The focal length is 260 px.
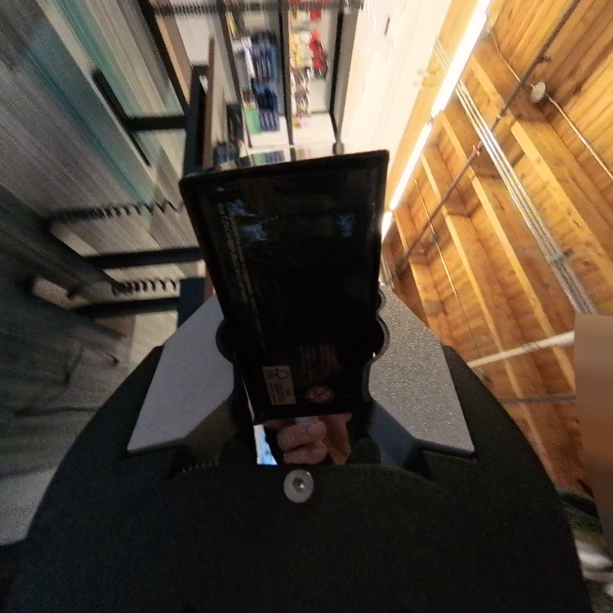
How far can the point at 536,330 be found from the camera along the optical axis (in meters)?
2.692

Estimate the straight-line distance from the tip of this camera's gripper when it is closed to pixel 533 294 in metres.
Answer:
3.080

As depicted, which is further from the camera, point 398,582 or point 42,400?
point 42,400

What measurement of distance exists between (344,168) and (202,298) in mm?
949

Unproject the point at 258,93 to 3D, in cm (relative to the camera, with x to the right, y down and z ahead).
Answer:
(-55.2, -246.3, 297.2)

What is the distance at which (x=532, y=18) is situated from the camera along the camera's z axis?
240.7 centimetres

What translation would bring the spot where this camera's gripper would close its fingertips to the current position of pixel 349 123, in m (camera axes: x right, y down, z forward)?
(0.586, -2.487, 3.355)

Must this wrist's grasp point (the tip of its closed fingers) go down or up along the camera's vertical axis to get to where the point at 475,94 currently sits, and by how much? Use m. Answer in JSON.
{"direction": "up", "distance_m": 2.424}

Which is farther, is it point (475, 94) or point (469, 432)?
point (475, 94)

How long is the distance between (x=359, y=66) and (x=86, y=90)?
2.657 meters

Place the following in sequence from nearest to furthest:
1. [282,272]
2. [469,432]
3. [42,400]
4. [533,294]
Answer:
1. [469,432]
2. [282,272]
3. [42,400]
4. [533,294]

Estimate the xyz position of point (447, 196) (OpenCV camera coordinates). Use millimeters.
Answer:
(1779, -1393, 3247)

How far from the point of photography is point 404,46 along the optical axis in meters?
2.901

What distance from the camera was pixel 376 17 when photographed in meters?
2.310

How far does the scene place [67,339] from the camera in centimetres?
108.5

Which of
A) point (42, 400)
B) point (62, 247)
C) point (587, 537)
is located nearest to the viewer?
point (587, 537)

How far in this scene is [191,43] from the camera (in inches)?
96.43

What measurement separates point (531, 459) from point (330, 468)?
0.149 ft

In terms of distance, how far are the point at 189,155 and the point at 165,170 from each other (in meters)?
1.404

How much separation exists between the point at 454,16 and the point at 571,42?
4.029 feet

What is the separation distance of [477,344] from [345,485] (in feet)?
13.893

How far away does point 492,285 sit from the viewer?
3079mm

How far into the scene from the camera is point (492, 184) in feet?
9.383

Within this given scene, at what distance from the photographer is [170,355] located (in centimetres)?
8.6

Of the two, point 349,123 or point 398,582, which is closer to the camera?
point 398,582

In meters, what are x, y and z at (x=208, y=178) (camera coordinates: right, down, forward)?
(-0.028, -0.037, 0.074)

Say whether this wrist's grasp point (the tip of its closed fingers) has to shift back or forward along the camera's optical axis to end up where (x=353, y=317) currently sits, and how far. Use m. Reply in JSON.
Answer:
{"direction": "back", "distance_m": 0.053}
